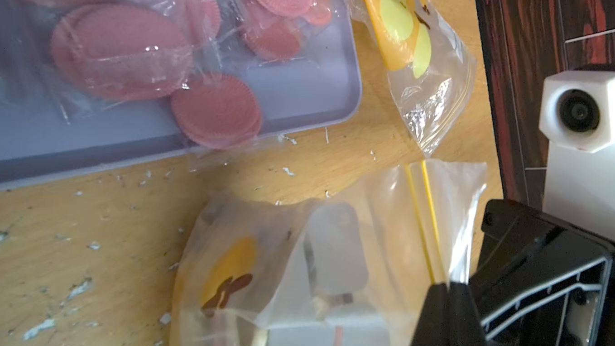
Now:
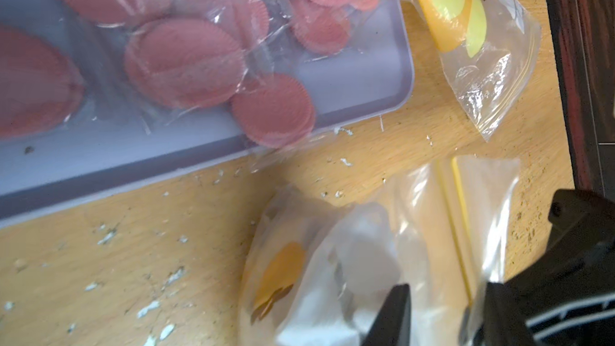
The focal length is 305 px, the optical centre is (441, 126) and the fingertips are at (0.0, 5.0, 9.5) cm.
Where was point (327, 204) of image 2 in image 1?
[276, 206]
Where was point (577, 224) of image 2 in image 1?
[513, 227]
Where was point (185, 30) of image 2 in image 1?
[129, 18]
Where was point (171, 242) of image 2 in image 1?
[79, 249]
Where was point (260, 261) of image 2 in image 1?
[201, 263]
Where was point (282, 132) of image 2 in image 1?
[226, 133]
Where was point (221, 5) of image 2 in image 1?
out of view
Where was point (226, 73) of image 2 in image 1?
[170, 67]
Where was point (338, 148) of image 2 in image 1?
[281, 156]
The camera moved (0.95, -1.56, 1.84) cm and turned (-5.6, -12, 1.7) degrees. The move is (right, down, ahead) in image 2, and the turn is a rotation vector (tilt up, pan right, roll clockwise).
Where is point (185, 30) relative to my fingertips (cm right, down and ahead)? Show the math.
In image 1: (129, 18)
Lens distortion: small
With the camera's turn undone = (129, 18) rotated by (5.6, 12, -1.7) degrees = (227, 12)
Disparity in x = 227 - 185 = 42 px
Pixels from centre = 227 - 441 = -214 px
Depth = (focal length * move right - pixels from centre * move ahead) / disparity = (305 * 0.95 - (-214) * 1.84) / 42 = (289.75 - (-393.76)) / 42 = 683.51 / 42 = 16.3 cm
Right of the camera ≈ -13.8 cm
Down from the camera ≈ -4.8 cm
Offset = (right, down, depth) - fingertips = (-13.8, -4.8, 16.3) - (0.0, 5.0, 9.5) = (-13.8, -9.8, 6.8) cm
Between the fingers? no
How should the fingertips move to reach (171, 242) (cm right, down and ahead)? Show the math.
In image 1: (79, 249)
Lens distortion: small
With the camera's turn undone = (79, 249) rotated by (5.6, 12, -1.7) degrees = (214, 204)
Disparity in x = 214 - 171 = 43 px
Pixels from centre = 214 - 441 = -227 px
Depth = (focal length * move right - pixels from centre * move ahead) / disparity = (305 * 0.95 - (-227) * 1.84) / 43 = (289.75 - (-417.68)) / 43 = 707.43 / 43 = 16.5 cm
Right of the camera ≈ -14.7 cm
Down from the camera ≈ 5.9 cm
Offset = (right, down, depth) - fingertips = (-14.7, 5.9, 16.5) - (0.0, 5.0, 9.5) = (-14.7, 0.9, 7.0) cm
Between the fingers? no
